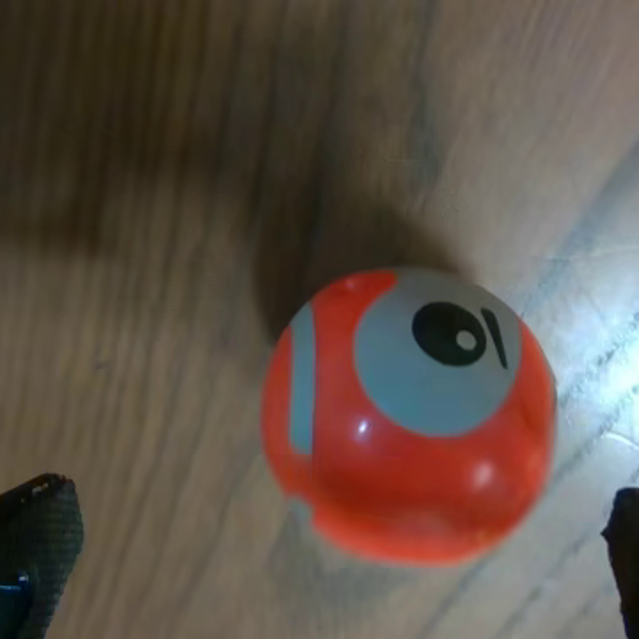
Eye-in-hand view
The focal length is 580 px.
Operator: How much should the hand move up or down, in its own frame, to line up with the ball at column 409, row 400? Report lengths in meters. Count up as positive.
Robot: +0.02
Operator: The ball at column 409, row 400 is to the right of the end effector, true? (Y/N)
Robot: Y
